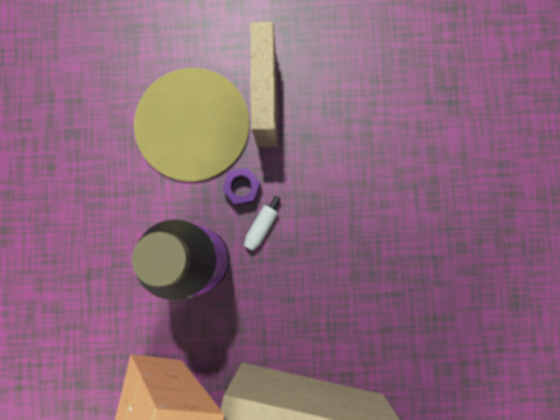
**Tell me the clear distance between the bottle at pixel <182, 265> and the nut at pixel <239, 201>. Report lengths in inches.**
1

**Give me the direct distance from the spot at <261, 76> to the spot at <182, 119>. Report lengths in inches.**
3

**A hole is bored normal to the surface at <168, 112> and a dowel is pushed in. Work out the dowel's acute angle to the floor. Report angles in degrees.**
90

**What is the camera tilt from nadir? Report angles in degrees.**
6

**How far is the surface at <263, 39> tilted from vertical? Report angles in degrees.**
90

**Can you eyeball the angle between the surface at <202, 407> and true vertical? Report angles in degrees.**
1

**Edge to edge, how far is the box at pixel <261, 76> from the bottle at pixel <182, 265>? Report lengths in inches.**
3

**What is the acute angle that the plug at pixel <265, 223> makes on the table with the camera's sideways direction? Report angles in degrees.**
60

